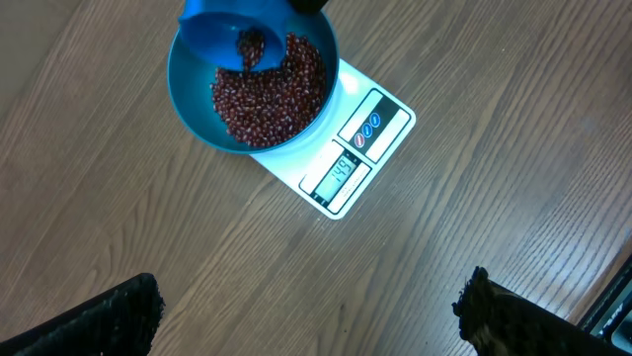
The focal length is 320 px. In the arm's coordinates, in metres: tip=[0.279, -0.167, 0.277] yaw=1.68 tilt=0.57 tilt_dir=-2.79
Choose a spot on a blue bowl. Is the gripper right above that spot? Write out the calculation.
Blue bowl: pixel (190, 70)
Spot straight below the gripper: (354, 230)
Error right in the image ≈ -0.166 m
Error up in the image ≈ 0.167 m
Image right, in the arm's axes = (cos(yaw), sin(yaw)) = (cos(1.68), sin(1.68)) = (-0.109, 0.994)
Image up, in the arm's axes = (-sin(yaw), cos(yaw)) = (-0.994, -0.109)
Move = error right × image right + error up × image up = -0.166 × (-0.109, 0.994) + 0.167 × (-0.994, -0.109) = (-0.148, -0.183) m
Target = tip + move = (0.279, -0.167) + (-0.148, -0.183) = (0.131, -0.350) m
Length of the move = √((-0.148)² + (-0.183)²) = 0.235 m
Lined up (within 0.02 m)? 0.235 ≥ 0.02, so no
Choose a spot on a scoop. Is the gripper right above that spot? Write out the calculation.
Scoop: pixel (213, 20)
Spot straight below the gripper: (354, 230)
Error right in the image ≈ -0.105 m
Error up in the image ≈ 0.176 m
Image right, in the arm's axes = (cos(yaw), sin(yaw)) = (cos(1.68), sin(1.68)) = (-0.109, 0.994)
Image up, in the arm's axes = (-sin(yaw), cos(yaw)) = (-0.994, -0.109)
Move = error right × image right + error up × image up = -0.105 × (-0.109, 0.994) + 0.176 × (-0.994, -0.109) = (-0.163, -0.124) m
Target = tip + move = (0.279, -0.167) + (-0.163, -0.124) = (0.116, -0.291) m
Length of the move = √((-0.163)² + (-0.124)²) = 0.205 m
Lined up (within 0.02 m)? 0.205 ≥ 0.02, so no
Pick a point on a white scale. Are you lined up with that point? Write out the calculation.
White scale: pixel (328, 164)
Spot straight below the gripper: (354, 230)
Error right in the image ≈ -0.028 m
Error up in the image ≈ 0.075 m
Image right, in the arm's axes = (cos(yaw), sin(yaw)) = (cos(1.68), sin(1.68)) = (-0.109, 0.994)
Image up, in the arm's axes = (-sin(yaw), cos(yaw)) = (-0.994, -0.109)
Move = error right × image right + error up × image up = -0.028 × (-0.109, 0.994) + 0.075 × (-0.994, -0.109) = (-0.071, -0.036) m
Target = tip + move = (0.279, -0.167) + (-0.071, -0.036) = (0.208, -0.203) m
Length of the move = √((-0.071)² + (-0.036)²) = 0.080 m
Lined up (within 0.02 m)? 0.080 ≥ 0.02, so no
